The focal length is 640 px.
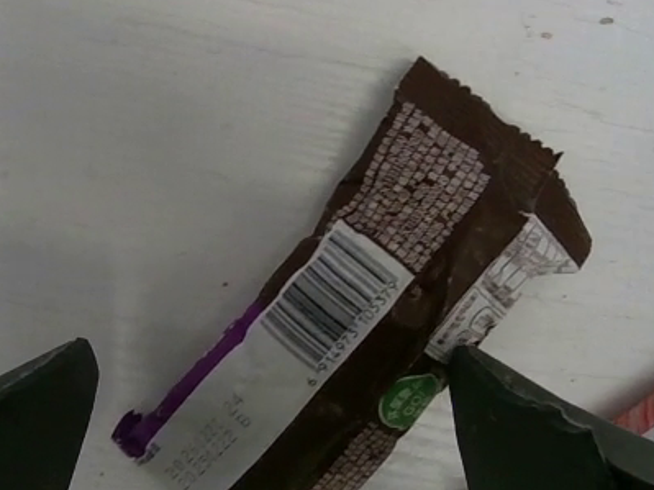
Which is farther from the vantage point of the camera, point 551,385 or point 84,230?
point 551,385

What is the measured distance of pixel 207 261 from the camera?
15.6cm

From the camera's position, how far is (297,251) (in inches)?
5.82

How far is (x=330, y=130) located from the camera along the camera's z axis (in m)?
0.155

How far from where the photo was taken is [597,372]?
0.572 feet

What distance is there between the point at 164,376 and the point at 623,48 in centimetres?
13.8

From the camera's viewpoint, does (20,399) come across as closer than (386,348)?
Yes

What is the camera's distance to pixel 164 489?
165 mm

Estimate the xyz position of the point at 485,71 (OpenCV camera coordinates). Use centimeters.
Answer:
(3.8, -4.1, 15.7)

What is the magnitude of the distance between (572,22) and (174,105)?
0.096 meters

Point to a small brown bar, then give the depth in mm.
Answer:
[364, 322], 141 mm

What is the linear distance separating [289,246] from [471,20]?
0.068 meters

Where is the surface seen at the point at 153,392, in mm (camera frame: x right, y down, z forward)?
(-44, 38, 160)

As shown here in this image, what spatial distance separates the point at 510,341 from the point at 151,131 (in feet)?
0.345

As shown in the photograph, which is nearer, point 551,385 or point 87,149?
point 87,149

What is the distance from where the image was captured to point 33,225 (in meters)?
0.150

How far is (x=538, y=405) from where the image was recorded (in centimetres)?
10.5

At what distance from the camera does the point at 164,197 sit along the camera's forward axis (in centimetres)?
15.3
